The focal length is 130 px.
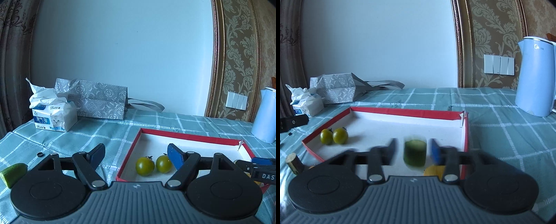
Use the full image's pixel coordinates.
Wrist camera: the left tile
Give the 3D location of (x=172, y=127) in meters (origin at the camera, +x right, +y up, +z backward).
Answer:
(0.123, -0.042, -0.435)

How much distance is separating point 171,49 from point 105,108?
483mm

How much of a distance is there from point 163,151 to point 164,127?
0.14m

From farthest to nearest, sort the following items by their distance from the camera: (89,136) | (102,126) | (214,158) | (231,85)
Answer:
(231,85), (102,126), (89,136), (214,158)

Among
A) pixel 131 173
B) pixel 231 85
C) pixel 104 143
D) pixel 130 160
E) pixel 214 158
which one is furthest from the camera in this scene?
pixel 231 85

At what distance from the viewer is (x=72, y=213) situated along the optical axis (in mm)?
36

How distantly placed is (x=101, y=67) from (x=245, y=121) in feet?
3.17

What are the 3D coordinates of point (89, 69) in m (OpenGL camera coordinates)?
(-0.285, 0.272, -0.704)

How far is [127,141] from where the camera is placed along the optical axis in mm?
333

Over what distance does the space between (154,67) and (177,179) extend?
0.68 m

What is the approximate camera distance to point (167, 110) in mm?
738

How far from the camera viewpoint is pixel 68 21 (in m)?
0.60

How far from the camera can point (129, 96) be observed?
2.407 feet

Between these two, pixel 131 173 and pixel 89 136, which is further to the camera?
pixel 89 136

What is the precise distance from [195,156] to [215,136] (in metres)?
0.37

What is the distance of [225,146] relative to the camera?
0.982ft

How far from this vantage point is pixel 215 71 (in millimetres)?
544

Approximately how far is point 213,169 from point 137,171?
0.17 meters

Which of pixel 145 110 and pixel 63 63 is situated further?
pixel 63 63

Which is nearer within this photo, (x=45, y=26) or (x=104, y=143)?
(x=104, y=143)

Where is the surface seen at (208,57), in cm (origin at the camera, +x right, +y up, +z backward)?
(38.9, 31.1, -57.0)

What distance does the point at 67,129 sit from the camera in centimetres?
33.7

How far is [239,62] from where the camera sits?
20.40 inches
